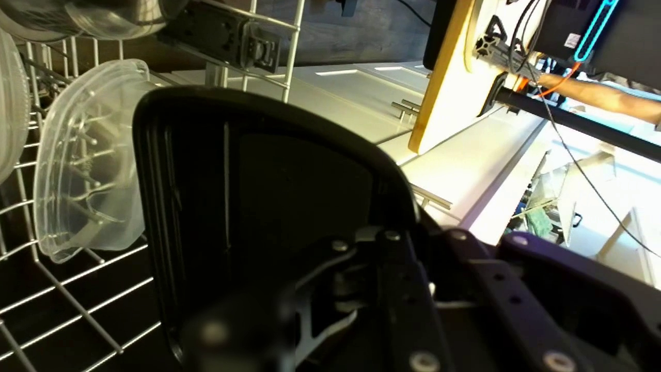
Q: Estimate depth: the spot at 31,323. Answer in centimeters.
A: 35 centimeters
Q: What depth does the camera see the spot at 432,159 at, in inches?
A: 28 inches
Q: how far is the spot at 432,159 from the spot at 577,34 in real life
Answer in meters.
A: 0.37 meters
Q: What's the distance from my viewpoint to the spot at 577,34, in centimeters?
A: 73 centimeters
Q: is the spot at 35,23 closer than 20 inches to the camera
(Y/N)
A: Y
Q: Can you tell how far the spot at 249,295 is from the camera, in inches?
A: 4 inches
